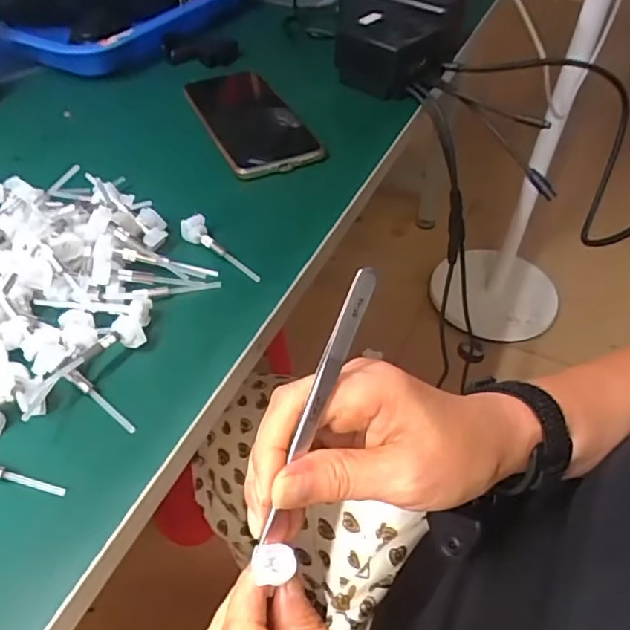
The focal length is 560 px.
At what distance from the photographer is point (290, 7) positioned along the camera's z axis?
62.1cm

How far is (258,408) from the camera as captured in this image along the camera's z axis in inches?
23.37

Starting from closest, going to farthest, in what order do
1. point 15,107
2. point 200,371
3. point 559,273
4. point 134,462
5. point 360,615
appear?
point 134,462 → point 200,371 → point 360,615 → point 15,107 → point 559,273

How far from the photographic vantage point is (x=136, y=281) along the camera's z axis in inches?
13.43

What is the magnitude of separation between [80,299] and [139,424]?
9.4cm

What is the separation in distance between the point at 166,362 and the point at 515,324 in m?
1.067

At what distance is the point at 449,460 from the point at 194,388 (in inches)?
5.55

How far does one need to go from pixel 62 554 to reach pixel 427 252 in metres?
1.359

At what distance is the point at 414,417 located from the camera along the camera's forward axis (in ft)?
0.792

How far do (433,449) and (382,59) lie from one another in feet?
1.209

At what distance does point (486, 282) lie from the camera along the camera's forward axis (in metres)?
1.296

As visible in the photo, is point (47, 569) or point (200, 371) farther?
point (200, 371)

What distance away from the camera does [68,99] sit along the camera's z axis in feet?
1.662

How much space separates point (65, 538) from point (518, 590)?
24.3 centimetres

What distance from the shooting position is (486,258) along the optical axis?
1.298 meters

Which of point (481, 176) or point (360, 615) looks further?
point (481, 176)

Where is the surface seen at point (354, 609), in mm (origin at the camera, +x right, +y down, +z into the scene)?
(30, 219, 418)

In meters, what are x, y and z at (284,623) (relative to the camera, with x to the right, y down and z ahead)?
(-0.013, 0.131, 0.237)

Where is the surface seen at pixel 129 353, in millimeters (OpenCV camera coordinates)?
(-104, 22, 316)

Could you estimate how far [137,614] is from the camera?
742 millimetres

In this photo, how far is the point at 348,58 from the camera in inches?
20.51

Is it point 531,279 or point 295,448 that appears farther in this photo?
point 531,279

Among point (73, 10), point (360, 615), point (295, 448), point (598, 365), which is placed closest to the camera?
point (295, 448)
